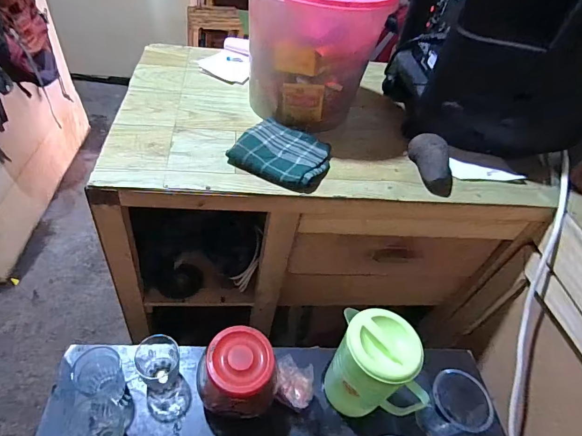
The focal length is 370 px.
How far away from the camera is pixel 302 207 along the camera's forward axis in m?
0.617

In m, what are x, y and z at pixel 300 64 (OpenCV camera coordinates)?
(0.015, -0.267, 0.635)

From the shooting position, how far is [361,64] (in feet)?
2.249

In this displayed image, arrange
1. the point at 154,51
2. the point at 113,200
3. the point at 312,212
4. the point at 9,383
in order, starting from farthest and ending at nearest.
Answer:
the point at 9,383, the point at 154,51, the point at 312,212, the point at 113,200

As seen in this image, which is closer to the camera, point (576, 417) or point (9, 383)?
point (576, 417)

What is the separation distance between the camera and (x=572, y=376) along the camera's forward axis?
0.652 metres

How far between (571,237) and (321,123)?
0.463 m

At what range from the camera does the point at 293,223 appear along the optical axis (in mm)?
640

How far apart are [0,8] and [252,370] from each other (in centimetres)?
141.8

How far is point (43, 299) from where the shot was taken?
145.0 centimetres

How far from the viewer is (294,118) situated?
695 mm

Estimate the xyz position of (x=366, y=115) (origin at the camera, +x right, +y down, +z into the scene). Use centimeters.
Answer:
(15.7, -21.9, 79.0)

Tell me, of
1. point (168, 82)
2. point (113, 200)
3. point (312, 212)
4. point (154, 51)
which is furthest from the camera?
point (154, 51)

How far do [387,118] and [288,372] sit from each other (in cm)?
54.1

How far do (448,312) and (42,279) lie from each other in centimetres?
156.4

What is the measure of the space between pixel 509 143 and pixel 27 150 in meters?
1.833

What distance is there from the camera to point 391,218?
65.0 centimetres

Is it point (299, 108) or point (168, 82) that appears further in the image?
point (168, 82)

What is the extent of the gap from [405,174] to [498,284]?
336 millimetres

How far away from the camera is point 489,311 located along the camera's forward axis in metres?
0.823

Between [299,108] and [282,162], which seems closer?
[282,162]

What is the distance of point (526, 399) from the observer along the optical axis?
0.736m

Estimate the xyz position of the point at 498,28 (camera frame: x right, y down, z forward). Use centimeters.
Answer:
(33.8, -31.2, 62.6)
